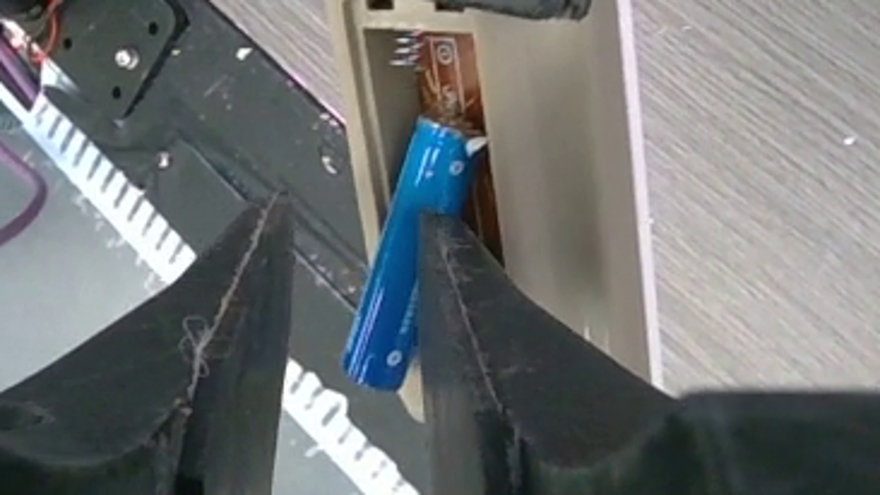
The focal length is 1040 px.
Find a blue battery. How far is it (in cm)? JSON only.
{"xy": [431, 188], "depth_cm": 14.9}
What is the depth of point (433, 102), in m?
0.16
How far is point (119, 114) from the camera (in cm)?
52.1
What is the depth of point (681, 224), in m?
0.40
